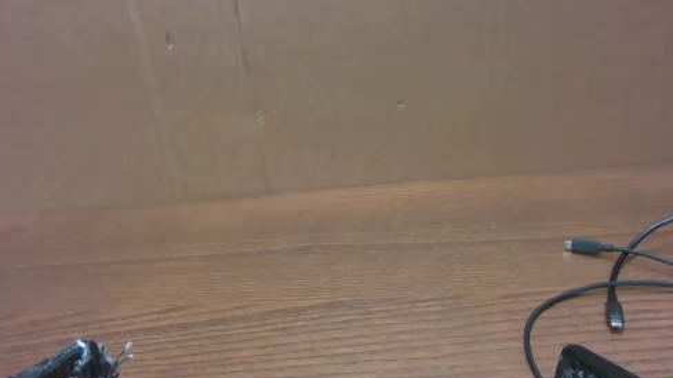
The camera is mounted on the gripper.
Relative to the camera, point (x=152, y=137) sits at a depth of 64.2 cm.
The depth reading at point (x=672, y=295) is 35.6 cm.
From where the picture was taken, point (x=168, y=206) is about 66.7 cm away.
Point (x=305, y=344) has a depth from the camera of 36.2 cm.
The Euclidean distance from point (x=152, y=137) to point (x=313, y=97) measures 24.2 cm.
